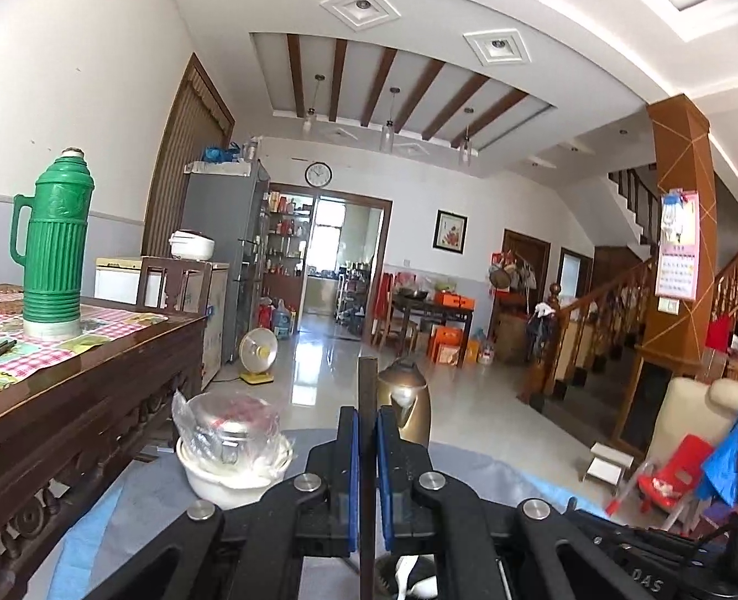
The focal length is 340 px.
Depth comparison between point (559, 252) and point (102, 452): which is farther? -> point (559, 252)
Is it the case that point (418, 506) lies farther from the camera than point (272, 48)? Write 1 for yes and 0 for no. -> 0
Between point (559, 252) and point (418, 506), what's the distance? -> 6.04 meters
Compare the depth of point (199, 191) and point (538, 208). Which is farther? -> point (538, 208)
